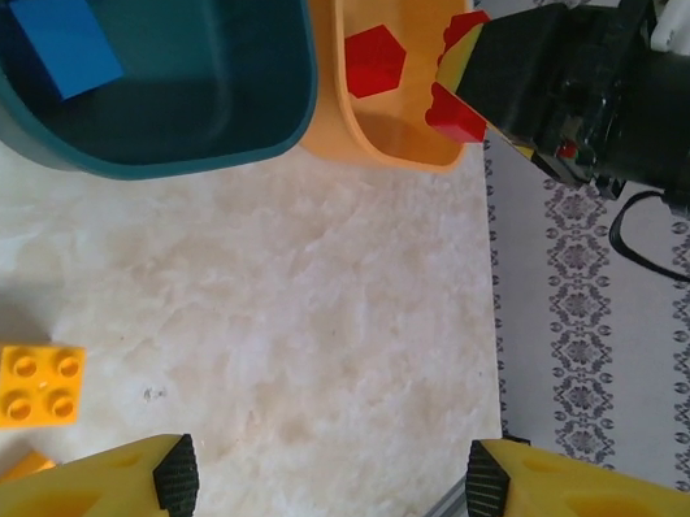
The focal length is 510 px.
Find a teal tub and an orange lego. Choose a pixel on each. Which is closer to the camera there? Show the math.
Teal tub: pixel (208, 34), depth ≈ 29.9 cm
Orange lego: pixel (22, 385), depth ≈ 19.6 cm
Comparison: 19.6 < 29.9
Closer: orange lego
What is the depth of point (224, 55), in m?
0.303
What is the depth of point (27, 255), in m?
0.232
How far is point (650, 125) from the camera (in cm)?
21.1
